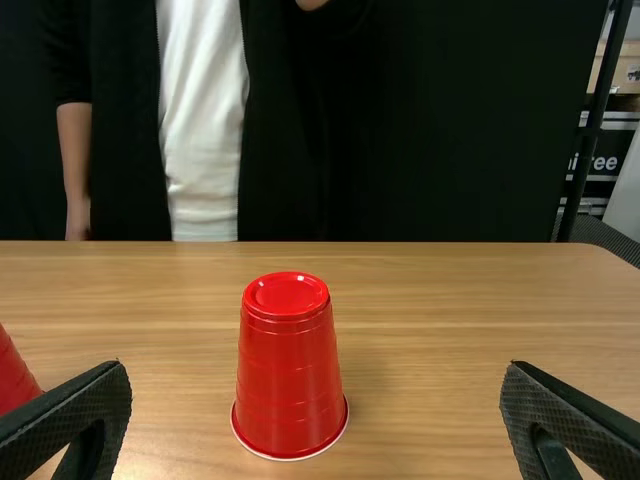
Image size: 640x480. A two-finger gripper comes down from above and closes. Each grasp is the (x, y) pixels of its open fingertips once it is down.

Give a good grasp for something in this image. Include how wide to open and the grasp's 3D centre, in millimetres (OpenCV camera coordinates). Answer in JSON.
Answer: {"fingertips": [[225, 340], [349, 333]], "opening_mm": 89, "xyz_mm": [-18, 69, 280]}

